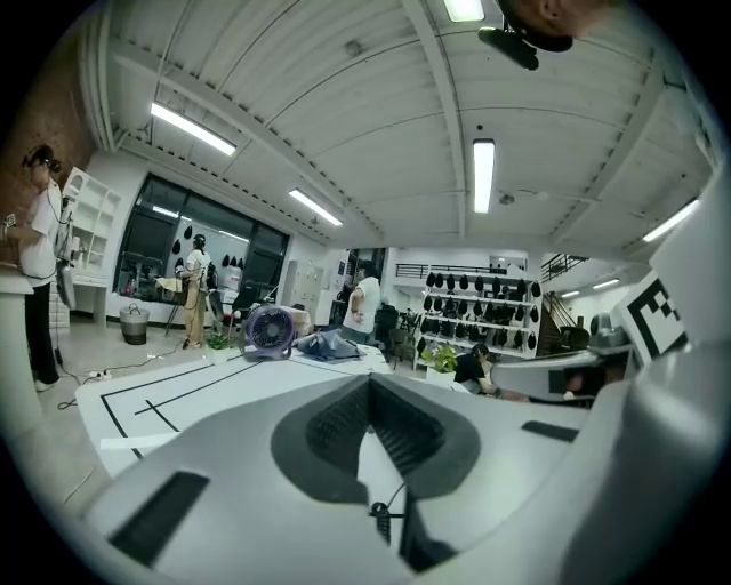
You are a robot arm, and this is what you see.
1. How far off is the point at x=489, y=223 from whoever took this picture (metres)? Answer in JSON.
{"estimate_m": 2.62}
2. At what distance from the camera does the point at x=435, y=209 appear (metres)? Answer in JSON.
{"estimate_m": 2.73}
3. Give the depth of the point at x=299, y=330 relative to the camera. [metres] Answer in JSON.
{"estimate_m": 2.71}
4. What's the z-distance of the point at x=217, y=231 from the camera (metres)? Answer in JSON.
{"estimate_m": 2.78}
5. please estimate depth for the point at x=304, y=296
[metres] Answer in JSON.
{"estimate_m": 4.05}
